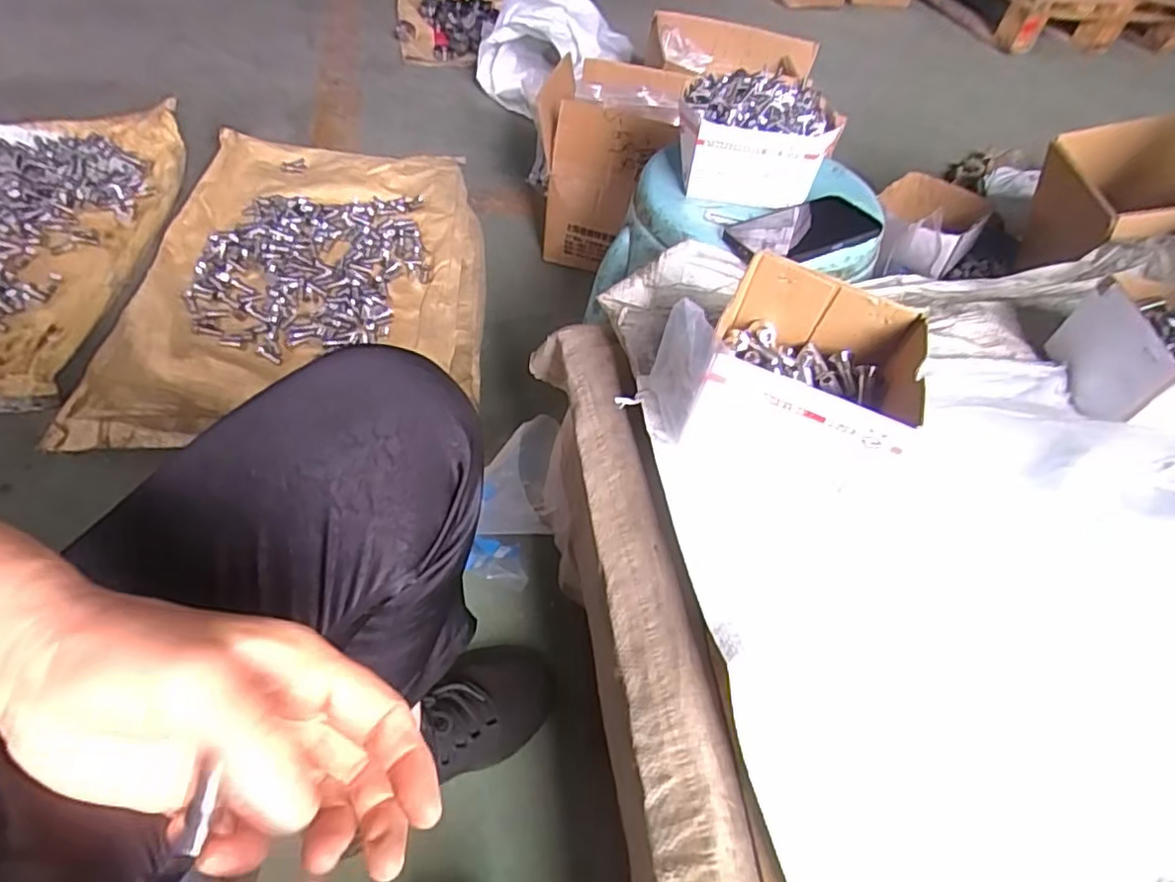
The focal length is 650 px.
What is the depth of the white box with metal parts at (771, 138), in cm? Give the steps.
Edges: (679, 128), (842, 128)
Actual span: about 17.2 cm
Span in the image = 842 - 679 = 163 px
Distance = focal length * actual span / span in the image = 650 * 17.2 / 163 = 68.6 cm
